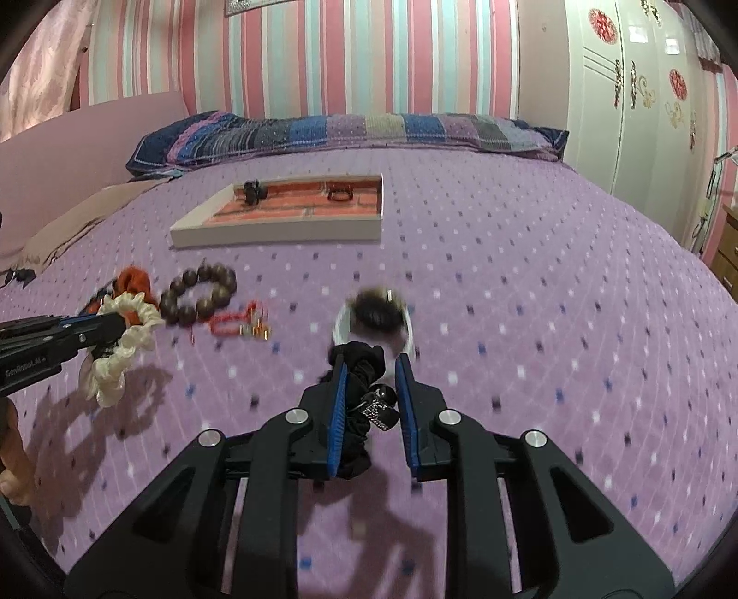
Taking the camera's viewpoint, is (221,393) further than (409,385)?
Yes

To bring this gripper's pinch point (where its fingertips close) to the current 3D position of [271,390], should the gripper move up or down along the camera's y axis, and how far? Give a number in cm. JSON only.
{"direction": "down", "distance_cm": 3.0}

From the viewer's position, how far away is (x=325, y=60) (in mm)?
1298

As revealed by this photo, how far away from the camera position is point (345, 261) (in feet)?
1.05

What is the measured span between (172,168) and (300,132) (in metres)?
0.67

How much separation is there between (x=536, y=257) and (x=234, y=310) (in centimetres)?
36.1

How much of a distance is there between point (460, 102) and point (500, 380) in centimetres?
183.6

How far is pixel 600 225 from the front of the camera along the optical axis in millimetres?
436

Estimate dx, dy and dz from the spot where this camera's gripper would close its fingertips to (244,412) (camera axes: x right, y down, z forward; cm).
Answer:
(-8.2, 4.2, 3.4)

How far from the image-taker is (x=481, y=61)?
1231mm

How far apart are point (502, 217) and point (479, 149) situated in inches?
32.54

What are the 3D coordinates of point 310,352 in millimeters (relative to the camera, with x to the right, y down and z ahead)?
(-43, 44, 207)

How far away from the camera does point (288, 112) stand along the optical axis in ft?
4.93

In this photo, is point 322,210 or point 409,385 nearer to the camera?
point 409,385

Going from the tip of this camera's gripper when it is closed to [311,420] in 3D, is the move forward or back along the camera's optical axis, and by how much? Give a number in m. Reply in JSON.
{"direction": "back", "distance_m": 0.057}

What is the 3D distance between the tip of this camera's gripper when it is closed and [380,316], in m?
0.09

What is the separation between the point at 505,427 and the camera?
14.9 centimetres

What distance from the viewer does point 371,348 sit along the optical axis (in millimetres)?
125

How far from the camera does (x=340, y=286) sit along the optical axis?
277 millimetres

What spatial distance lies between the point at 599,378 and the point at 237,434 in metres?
0.27

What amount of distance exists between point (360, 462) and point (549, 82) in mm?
1756

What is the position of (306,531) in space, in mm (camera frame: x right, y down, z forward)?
(-32, 124, 107)

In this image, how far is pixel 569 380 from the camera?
6.67 inches

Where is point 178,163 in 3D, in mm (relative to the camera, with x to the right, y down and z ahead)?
(-928, -634, 1062)

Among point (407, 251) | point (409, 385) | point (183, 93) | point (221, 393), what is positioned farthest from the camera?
point (183, 93)

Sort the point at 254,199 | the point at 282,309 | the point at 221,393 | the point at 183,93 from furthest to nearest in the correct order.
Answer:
the point at 183,93 > the point at 254,199 > the point at 282,309 > the point at 221,393
